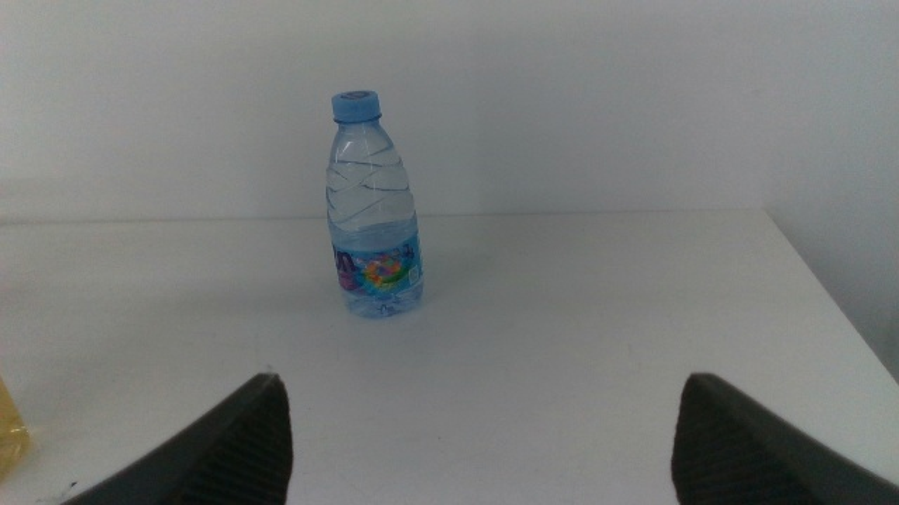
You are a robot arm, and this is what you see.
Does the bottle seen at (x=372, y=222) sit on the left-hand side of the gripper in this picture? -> yes
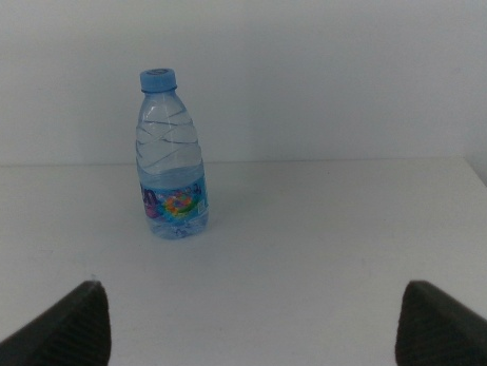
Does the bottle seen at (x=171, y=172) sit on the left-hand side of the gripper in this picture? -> yes
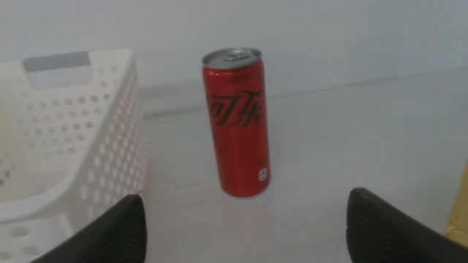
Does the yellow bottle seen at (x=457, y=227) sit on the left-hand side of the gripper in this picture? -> no
